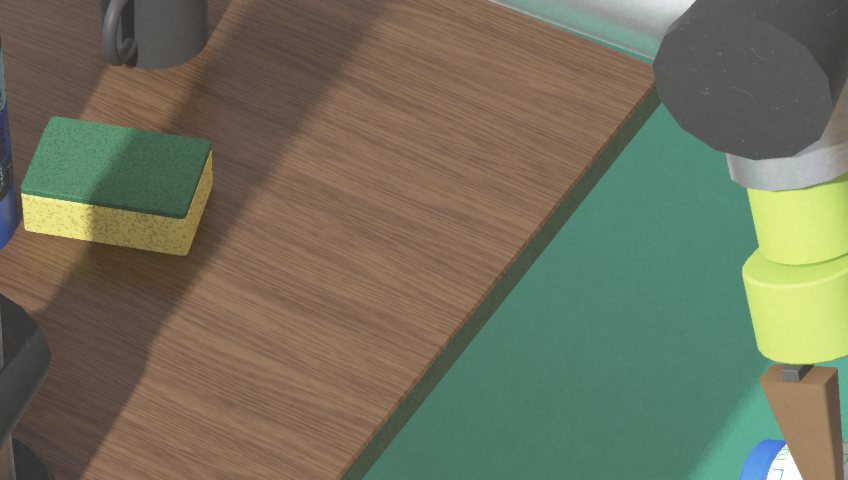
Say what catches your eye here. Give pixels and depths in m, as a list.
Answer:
- mug (153, 31): 2.194 m

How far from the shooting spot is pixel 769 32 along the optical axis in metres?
1.460

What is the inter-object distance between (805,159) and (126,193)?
673 mm

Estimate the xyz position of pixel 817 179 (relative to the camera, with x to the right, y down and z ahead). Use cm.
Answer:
(18.4, -2.8, 151.6)

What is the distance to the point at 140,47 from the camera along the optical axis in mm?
2205

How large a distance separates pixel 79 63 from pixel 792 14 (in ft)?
2.809

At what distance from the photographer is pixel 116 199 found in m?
2.070

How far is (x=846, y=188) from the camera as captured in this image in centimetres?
153.2

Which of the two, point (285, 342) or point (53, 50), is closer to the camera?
point (285, 342)

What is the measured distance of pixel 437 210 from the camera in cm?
212.6

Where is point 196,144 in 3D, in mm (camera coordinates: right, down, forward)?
(-148, -62, 2108)

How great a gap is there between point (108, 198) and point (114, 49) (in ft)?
0.453

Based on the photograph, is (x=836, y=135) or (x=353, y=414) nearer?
(x=836, y=135)

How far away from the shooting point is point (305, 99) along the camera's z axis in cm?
220.0

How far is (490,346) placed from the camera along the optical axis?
2876 millimetres

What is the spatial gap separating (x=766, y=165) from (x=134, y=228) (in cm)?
66.2

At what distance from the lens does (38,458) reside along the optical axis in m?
1.920
